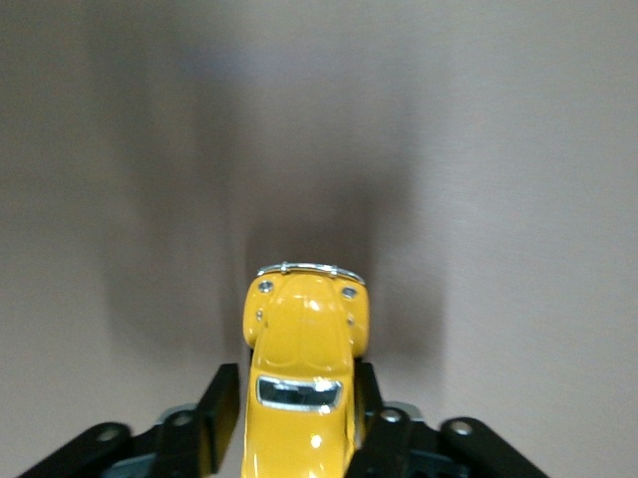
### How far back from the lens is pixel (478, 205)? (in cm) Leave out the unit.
15

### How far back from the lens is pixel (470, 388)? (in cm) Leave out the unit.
16

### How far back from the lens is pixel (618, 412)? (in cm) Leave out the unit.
16

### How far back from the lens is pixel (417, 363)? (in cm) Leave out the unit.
16

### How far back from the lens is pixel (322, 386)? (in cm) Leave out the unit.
13

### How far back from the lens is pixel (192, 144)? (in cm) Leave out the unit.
15

